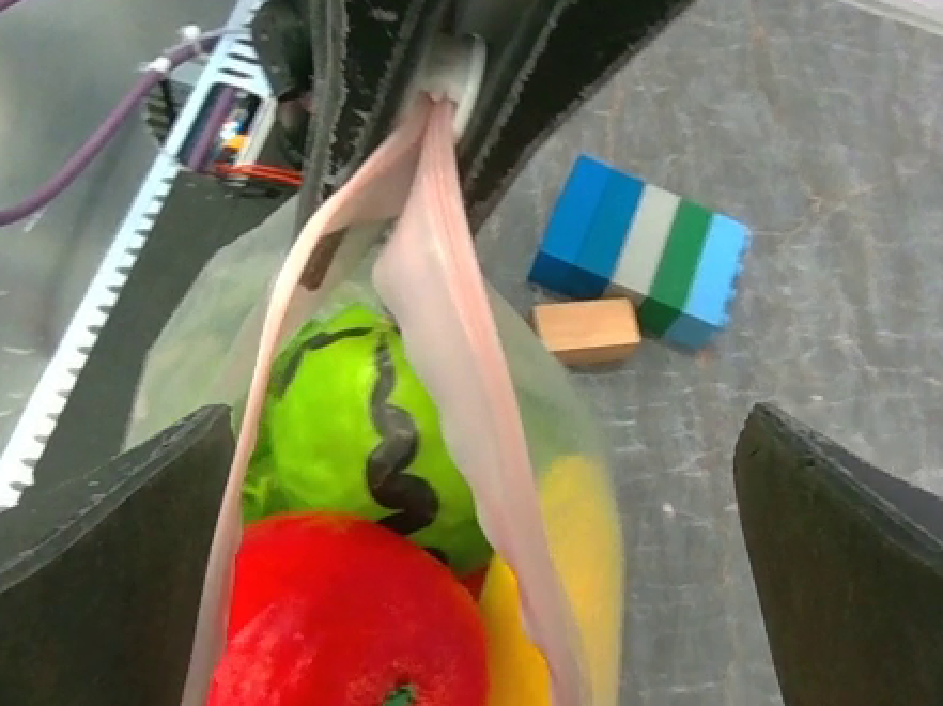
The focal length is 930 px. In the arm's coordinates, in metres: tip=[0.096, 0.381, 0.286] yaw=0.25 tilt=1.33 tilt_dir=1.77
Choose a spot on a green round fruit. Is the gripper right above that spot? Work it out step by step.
Green round fruit: pixel (351, 454)
Where the gripper would land: (430, 517)
Offset right in the picture: about -0.019 m
Offset up in the picture: about 0.016 m
Picture right, in the arm's axes = (cos(yaw), sin(yaw)) = (cos(0.25), sin(0.25)) = (0.969, 0.247)
Picture up, in the arm's axes = (-sin(yaw), cos(yaw)) = (-0.247, 0.969)
Move = offset right * picture right + offset up * picture up = -0.019 * (0.969, 0.247) + 0.016 * (-0.247, 0.969) = (-0.022, 0.011) m
Goal = tip + move = (0.096, 0.381) + (-0.022, 0.011) = (0.074, 0.392) m
Distance to move = sqrt((-0.022)^2 + 0.011^2) = 0.025 m
Lined up (within 0.02 m)? 0.025 >= 0.02, so no
